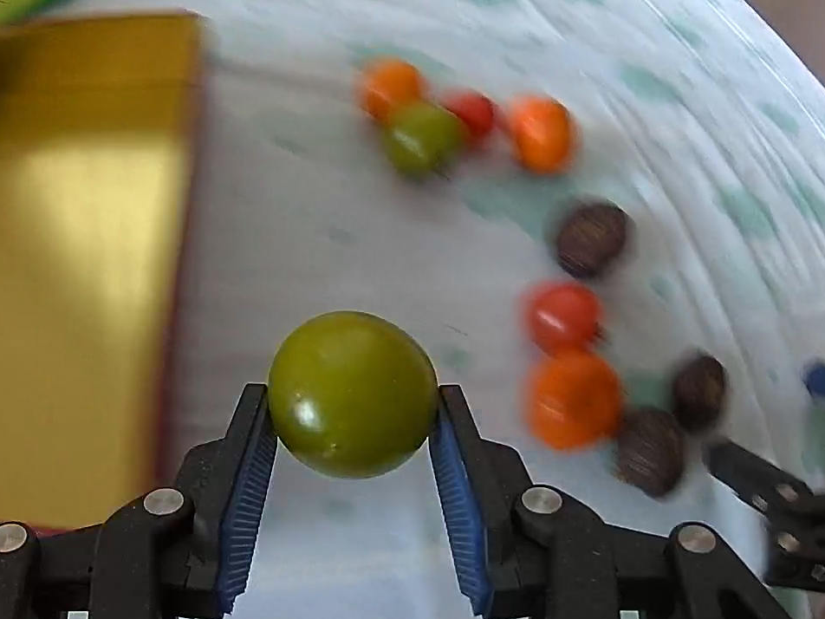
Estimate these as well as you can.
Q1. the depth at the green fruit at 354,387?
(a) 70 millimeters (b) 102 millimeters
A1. (b)

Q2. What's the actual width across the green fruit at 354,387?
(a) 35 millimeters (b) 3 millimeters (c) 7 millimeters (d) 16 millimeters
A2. (a)

